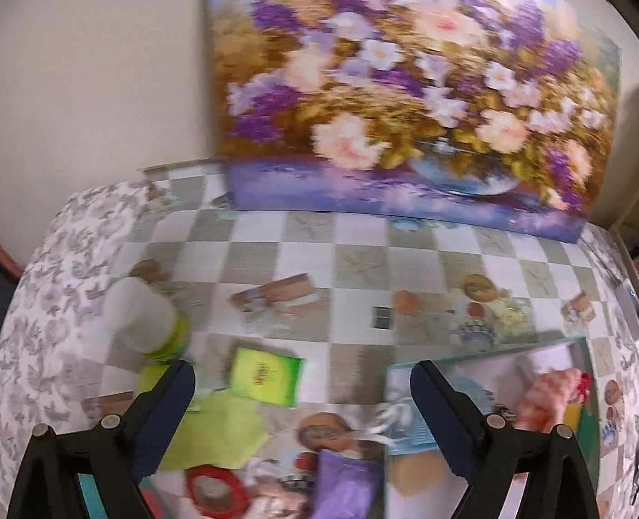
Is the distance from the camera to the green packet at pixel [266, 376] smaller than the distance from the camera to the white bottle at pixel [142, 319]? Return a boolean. False
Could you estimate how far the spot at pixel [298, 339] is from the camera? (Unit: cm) 27.7
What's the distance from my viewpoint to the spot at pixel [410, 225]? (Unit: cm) 36.2
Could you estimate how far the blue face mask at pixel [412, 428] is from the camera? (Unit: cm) 18.9
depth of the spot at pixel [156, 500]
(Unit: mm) 167
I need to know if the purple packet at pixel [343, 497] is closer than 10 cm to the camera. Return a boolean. False
